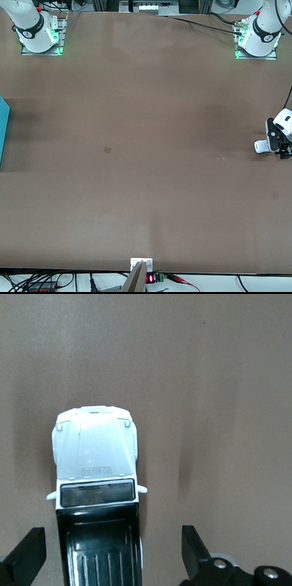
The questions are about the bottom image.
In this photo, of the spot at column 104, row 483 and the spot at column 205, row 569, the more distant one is the spot at column 104, row 483.
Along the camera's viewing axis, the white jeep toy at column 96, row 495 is 125 millimeters out.
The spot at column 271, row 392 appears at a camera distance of 186 millimeters.
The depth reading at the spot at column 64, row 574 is 122 millimeters.
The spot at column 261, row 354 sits 180 millimeters from the camera.
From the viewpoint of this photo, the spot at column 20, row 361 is 149 millimeters away.
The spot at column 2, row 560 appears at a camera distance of 165 millimeters.
